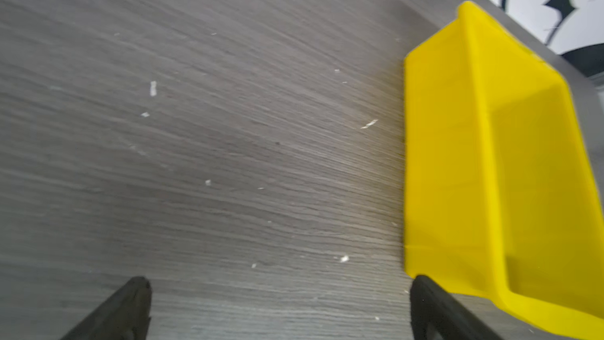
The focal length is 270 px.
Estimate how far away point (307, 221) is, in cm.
19.8
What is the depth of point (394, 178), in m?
0.249
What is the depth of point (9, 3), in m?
0.154
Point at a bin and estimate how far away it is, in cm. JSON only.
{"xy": [543, 262], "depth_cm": 26.1}
